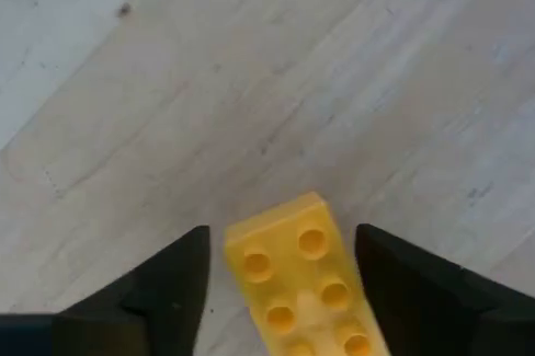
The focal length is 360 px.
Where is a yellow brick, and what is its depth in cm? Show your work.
Position in the image: (289, 260)
Edge pixels: (253, 320), (359, 276)
Size in pixels = √((359 - 253)² + (320 - 276)²) = 115 px
Physical size ≈ 3.2 cm
Distance from the camera = focal length × physical size / size in pixels = 360 × 3.2 / 115 = 10.0 cm
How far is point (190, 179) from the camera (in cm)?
11.5
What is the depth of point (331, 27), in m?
0.107
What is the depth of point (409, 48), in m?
0.108
